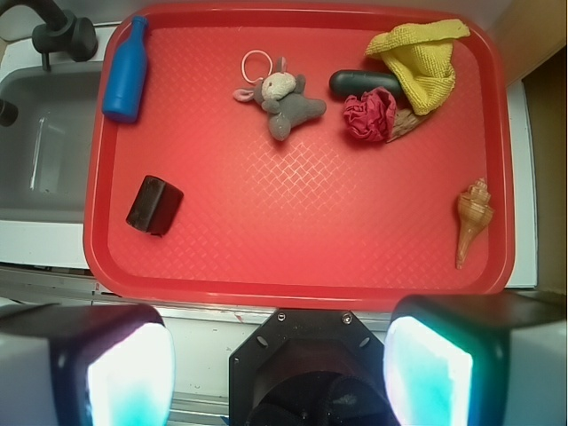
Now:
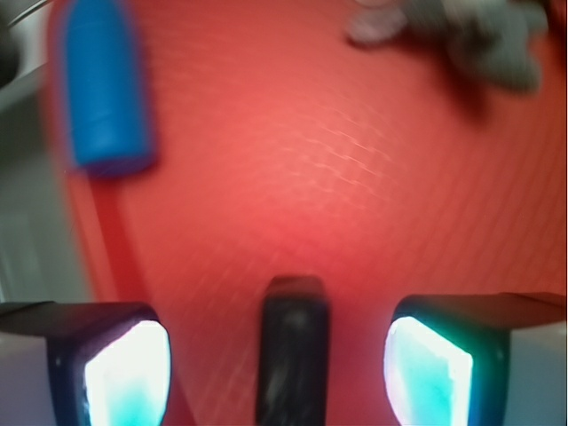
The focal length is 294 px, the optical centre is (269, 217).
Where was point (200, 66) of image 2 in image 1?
[169, 87]
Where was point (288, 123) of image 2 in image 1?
[196, 124]
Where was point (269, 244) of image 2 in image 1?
[169, 172]
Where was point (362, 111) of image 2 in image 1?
[229, 129]
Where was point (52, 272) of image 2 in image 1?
[71, 157]
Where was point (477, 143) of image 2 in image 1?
[274, 158]
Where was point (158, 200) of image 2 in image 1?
[131, 138]
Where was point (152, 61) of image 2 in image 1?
[150, 78]
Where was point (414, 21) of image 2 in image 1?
[252, 97]
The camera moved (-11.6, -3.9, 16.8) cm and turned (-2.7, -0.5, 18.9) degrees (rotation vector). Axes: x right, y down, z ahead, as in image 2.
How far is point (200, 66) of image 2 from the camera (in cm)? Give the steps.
Match in image 1: (169, 87)
Lens distortion: small
Without the rotation = (169, 87) rotated by (2.7, 0.5, -18.9) degrees = (130, 111)
Parallax in x = 130 − 200 = -70 px
Pixels from centre = 130 − 269 = -139 px
Depth = (focal length × move right − pixels from centre × move ahead) ÷ parallax = (294 × (-11.6) − (-139) × 16.8) ÷ (-70) = (-3410.4 − (-2335.2)) ÷ (-70) = -1075.2 ÷ (-70) = 15.4 cm
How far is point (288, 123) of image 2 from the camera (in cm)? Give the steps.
Match in image 1: (196, 124)
Lens distortion: small
Without the rotation = (196, 124) rotated by (2.7, 0.5, -18.9) degrees = (169, 138)
Parallax in x = 169 − 288 = -119 px
Pixels from centre = 169 − 269 = -100 px
Depth = (focal length × move right − pixels from centre × move ahead) ÷ parallax = (294 × (-11.6) − (-100) × 16.8) ÷ (-119) = (-3410.4 − (-1680)) ÷ (-119) = -1730.4 ÷ (-119) = 14.5 cm
